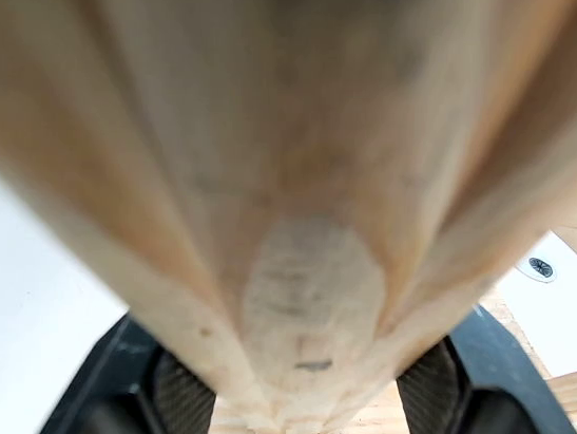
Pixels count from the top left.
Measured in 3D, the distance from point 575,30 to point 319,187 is 32 millimetres.
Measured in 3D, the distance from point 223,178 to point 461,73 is 29 millimetres.
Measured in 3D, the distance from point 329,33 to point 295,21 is 3 millimetres.
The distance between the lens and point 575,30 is 33 millimetres.
